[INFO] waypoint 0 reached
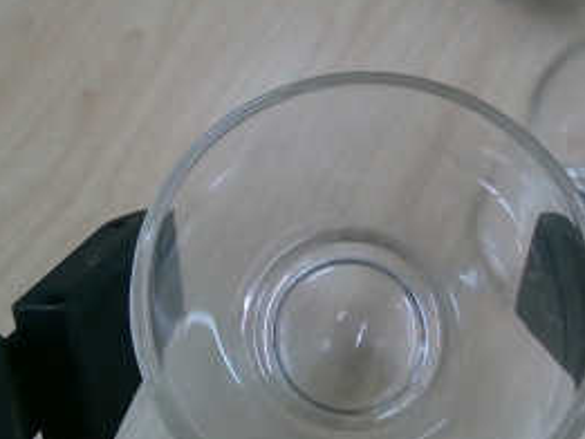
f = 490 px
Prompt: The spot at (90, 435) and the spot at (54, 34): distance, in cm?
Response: 26.2 cm.

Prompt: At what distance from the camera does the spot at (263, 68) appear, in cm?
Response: 24.8 cm.

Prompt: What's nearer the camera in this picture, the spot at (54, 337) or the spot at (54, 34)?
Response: The spot at (54, 337).

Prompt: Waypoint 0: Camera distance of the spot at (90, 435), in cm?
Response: 7.2 cm.

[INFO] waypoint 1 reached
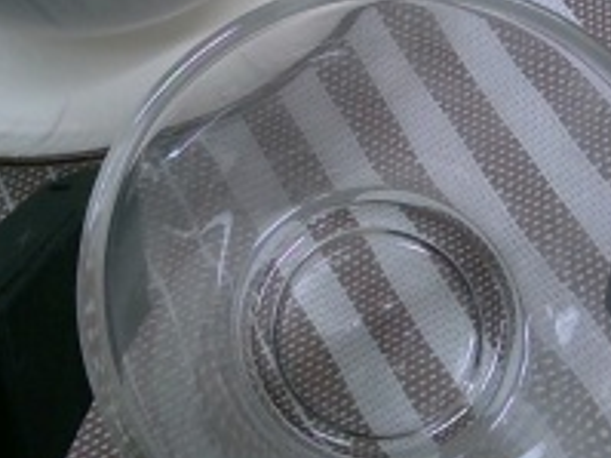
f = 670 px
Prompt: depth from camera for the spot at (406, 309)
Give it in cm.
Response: 15.4 cm.

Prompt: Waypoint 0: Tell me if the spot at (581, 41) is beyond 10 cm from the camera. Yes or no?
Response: Yes.

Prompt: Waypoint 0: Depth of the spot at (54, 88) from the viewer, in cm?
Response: 26.0 cm.

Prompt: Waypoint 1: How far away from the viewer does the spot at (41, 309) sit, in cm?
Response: 7.4 cm.

